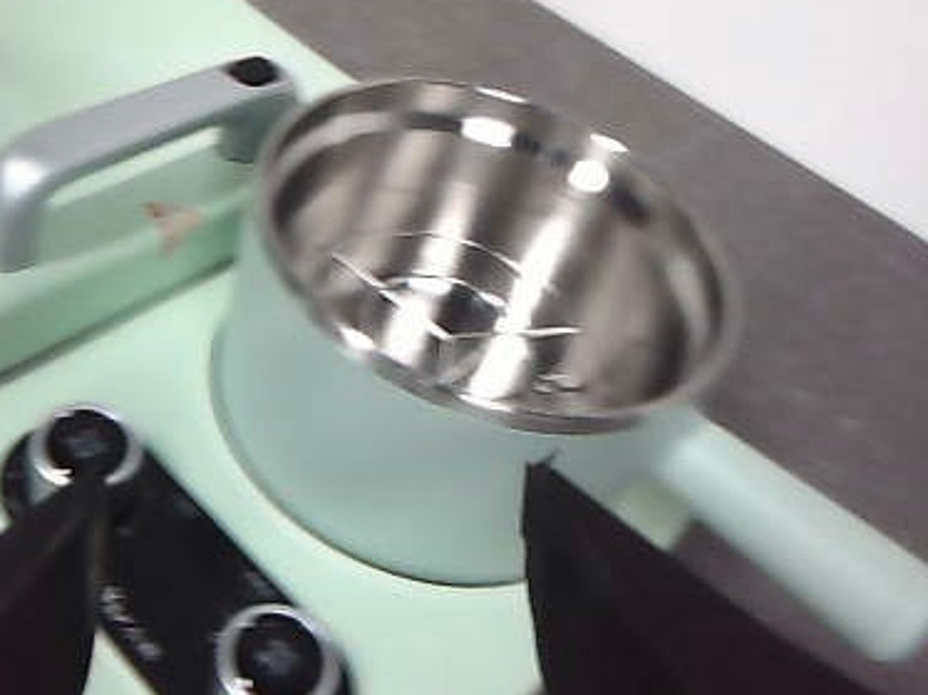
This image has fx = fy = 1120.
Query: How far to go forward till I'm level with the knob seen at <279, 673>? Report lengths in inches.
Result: Roughly 5 inches.
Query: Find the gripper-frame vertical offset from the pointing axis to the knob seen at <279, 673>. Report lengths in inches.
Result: 6 inches down.
